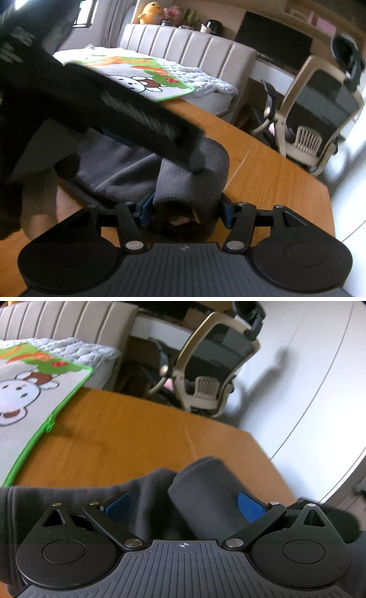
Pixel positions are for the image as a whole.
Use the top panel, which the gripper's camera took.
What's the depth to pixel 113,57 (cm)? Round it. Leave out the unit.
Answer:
90
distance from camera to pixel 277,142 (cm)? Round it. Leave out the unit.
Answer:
72
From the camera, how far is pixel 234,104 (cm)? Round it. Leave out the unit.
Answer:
124
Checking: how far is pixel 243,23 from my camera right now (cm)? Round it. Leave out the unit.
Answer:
122
